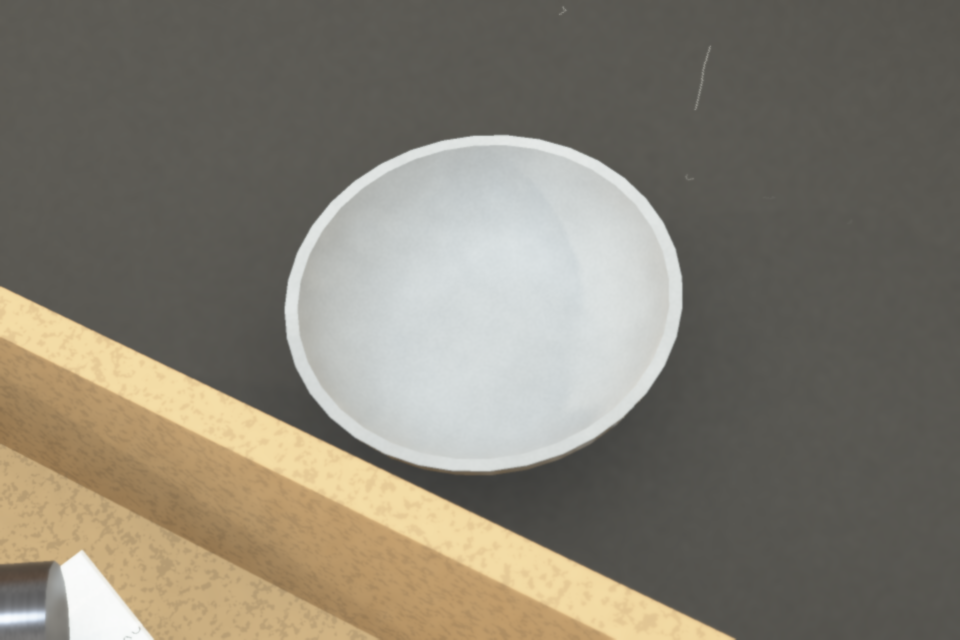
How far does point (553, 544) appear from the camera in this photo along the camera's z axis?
0.421 meters

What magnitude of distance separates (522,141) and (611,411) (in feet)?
0.265

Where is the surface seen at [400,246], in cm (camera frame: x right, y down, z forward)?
(-2.0, -1.9, 45.7)

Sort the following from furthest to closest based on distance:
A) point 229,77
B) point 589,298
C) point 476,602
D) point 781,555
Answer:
point 229,77 > point 589,298 > point 781,555 > point 476,602

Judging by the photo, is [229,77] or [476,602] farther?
[229,77]

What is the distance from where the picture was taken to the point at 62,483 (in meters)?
0.437

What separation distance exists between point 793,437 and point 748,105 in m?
0.102

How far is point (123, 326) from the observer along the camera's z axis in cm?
46.4

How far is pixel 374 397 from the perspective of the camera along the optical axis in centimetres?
43.6

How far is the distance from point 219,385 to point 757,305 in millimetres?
137

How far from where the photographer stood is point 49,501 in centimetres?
43.5

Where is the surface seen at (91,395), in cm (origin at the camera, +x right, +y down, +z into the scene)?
(-8.1, 1.6, 37.4)

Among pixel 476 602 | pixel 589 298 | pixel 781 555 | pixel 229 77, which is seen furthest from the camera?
pixel 229 77

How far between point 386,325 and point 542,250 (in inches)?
1.75

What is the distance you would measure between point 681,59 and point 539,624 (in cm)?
20.5

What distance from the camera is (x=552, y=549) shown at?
0.420 m

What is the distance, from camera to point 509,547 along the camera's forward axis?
13.36 inches

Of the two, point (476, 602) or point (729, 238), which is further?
point (729, 238)

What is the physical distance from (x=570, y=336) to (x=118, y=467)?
11.5cm

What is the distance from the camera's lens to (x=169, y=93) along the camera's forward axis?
504mm

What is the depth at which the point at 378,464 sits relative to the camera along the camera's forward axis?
1.431ft

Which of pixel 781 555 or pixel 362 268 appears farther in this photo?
pixel 362 268

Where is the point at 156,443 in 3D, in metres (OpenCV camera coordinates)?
(-0.068, 0.026, 0.378)
